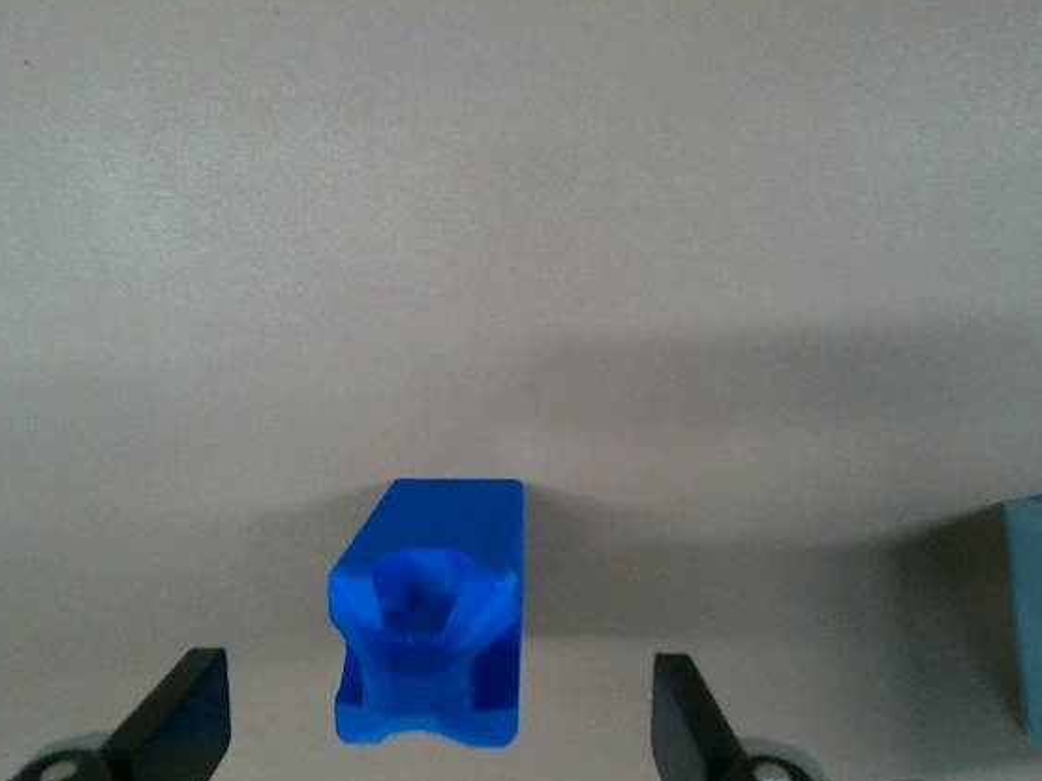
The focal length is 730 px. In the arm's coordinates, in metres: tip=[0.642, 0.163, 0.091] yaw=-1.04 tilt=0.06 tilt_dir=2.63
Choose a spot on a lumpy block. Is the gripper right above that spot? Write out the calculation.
Lumpy block: at (430, 620)
Where the gripper would land: (458, 628)
Offset right in the image ~ -0.007 m
Offset up in the image ~ 0.000 m
Image right, in the arm's axes = (cos(yaw), sin(yaw)) = (cos(-1.04), sin(-1.04)) = (0.506, -0.862)
Image up, in the arm's axes = (-sin(yaw), cos(yaw)) = (0.862, 0.506)
Move = offset right * image right + offset up * image up = -0.007 * (0.506, -0.862) + 0.000 * (0.862, 0.506) = (-0.004, 0.006) m
New position = tip + move = (0.642, 0.163) + (-0.004, 0.006) = (0.638, 0.169) m
Distance to move = sqrt((-0.004)**2 + 0.006**2) = 0.007 m
Lined up (within 0.02 m)? 0.007 < 0.02, so yes
